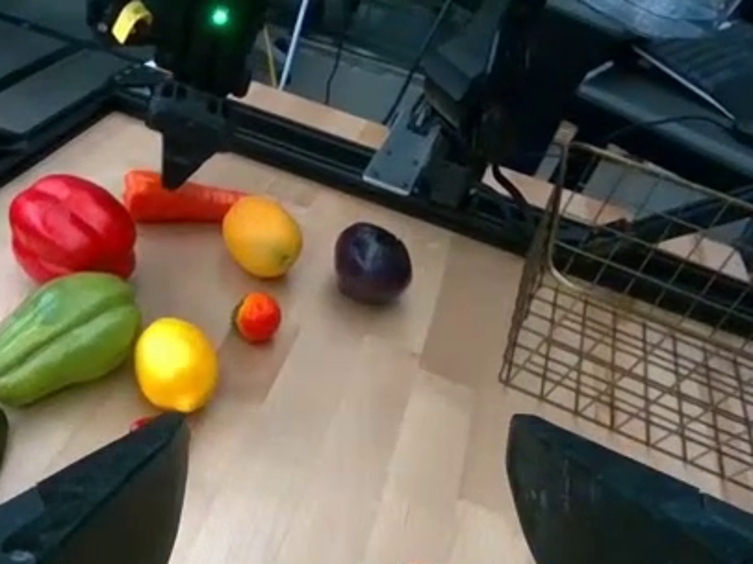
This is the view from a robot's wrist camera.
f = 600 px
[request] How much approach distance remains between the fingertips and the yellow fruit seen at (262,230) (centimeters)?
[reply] 37.5 centimeters.
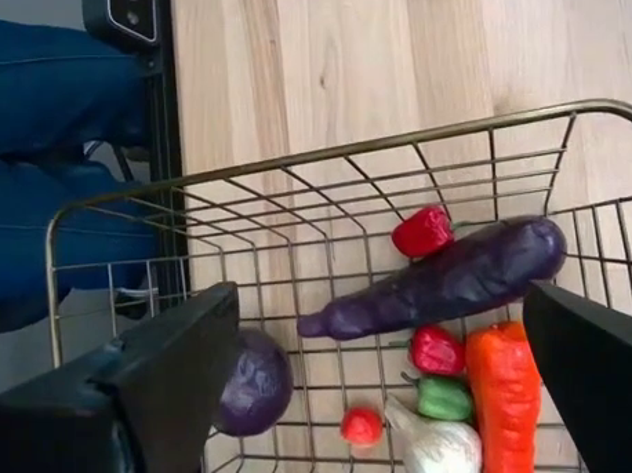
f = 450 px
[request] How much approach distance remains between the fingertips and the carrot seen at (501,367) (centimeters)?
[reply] 11.4 centimeters.
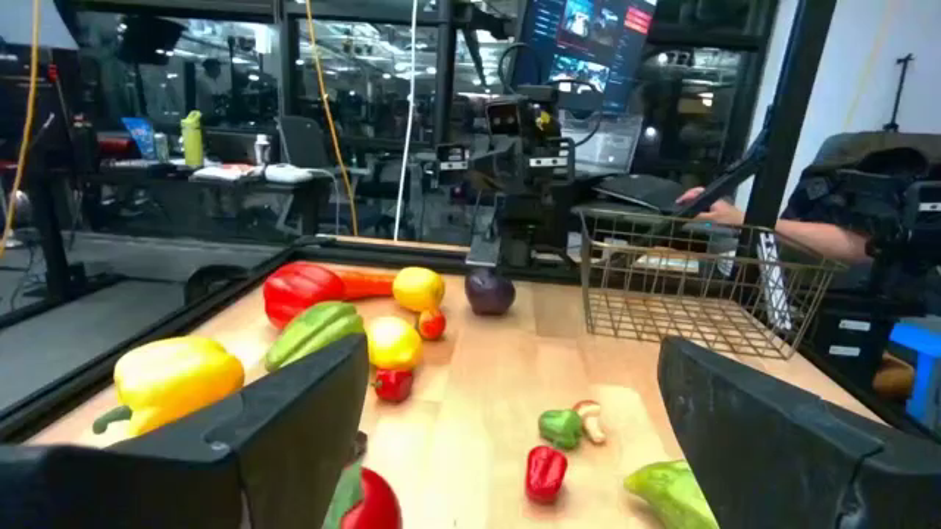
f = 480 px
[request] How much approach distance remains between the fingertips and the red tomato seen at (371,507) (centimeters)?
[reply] 9.7 centimeters.
